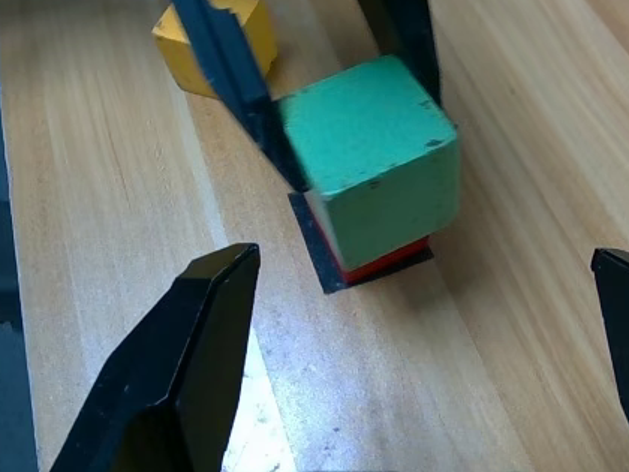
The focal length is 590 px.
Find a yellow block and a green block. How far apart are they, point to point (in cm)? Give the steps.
Yellow block: at (250, 9), depth: about 27.9 cm
Green block: at (373, 141), depth: about 16.3 cm
Difference in the image plane: about 10.0 cm
Depth difference = 27.9 - 16.3 = 11.6 cm
Straight-line distance = sqrt(difference in the image plane^2 + depth difference^2) = sqrt(10.0^2 + 11.6^2) = 15.3 cm
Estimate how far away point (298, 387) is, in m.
0.230
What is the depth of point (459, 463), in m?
0.213
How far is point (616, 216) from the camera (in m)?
0.259
